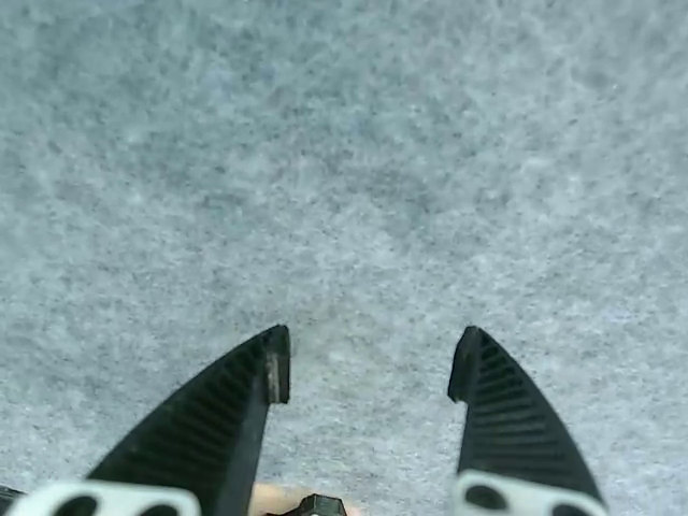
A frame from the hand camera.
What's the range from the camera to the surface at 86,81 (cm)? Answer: It's roughly 12.3 centimetres from the lens.
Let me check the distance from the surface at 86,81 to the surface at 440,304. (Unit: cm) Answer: Around 11.8 centimetres, point to point.
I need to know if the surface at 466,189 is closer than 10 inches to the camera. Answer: yes
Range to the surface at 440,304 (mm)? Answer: The surface at 440,304 sits about 155 millimetres away.
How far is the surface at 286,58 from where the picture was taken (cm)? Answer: I'd say 11.7 centimetres.
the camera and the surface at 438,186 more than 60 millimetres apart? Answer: yes
